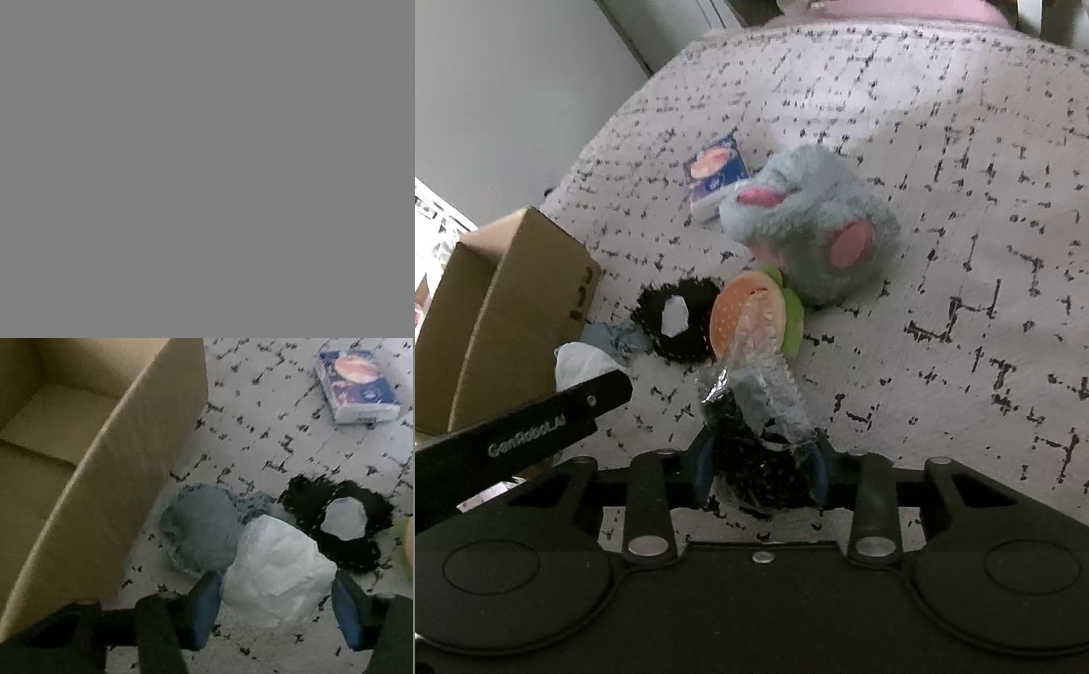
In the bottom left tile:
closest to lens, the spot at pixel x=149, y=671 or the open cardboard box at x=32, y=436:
the spot at pixel x=149, y=671
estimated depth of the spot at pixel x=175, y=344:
171 millimetres
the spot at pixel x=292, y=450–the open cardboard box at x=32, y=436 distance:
187 millimetres
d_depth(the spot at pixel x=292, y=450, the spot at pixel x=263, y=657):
71 millimetres
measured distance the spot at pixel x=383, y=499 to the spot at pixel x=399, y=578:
48 millimetres
